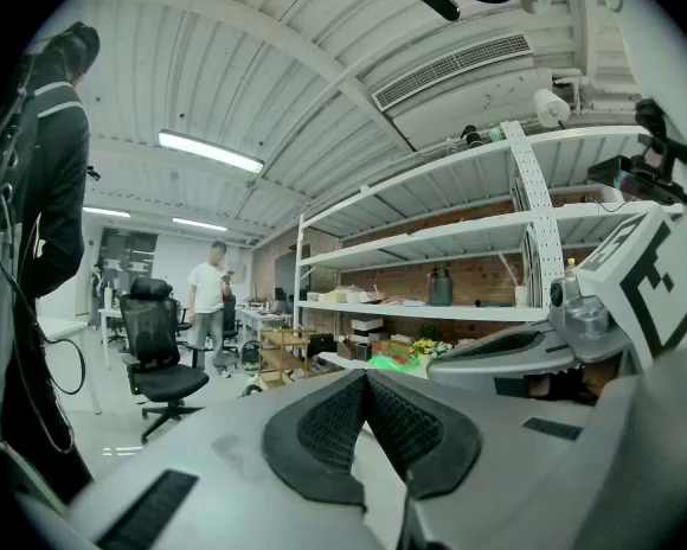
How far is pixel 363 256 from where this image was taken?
1441mm

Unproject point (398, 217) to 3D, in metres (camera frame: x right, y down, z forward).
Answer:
(0.523, -0.559, 1.630)

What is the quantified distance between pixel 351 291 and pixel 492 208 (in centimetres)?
143.8

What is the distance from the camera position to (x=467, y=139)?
76.8 cm

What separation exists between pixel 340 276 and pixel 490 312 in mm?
1845

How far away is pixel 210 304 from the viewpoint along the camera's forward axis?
1945mm

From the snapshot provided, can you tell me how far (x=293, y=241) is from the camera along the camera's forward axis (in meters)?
3.53

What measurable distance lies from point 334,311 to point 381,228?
1.23 metres

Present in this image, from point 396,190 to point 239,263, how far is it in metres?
5.37

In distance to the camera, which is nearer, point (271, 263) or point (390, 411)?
point (390, 411)

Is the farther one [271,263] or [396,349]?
[271,263]

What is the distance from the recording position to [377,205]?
4.725 ft

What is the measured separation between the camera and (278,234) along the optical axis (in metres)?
3.99

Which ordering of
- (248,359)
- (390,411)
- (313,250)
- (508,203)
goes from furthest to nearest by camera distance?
(313,250) → (248,359) → (508,203) → (390,411)

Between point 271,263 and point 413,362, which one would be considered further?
point 271,263

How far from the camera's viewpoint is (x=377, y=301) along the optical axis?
1.22 m

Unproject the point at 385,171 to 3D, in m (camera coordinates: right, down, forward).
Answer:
(0.465, -1.206, 1.874)

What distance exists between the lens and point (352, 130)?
5.567ft

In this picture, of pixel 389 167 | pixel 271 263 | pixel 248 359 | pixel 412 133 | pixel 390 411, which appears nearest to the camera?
pixel 390 411

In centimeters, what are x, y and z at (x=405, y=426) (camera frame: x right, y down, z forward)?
(2.7, 6.9, 6.2)

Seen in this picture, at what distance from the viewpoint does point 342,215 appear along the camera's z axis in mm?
1660

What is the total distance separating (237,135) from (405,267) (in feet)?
8.00

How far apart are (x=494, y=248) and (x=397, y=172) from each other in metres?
1.38
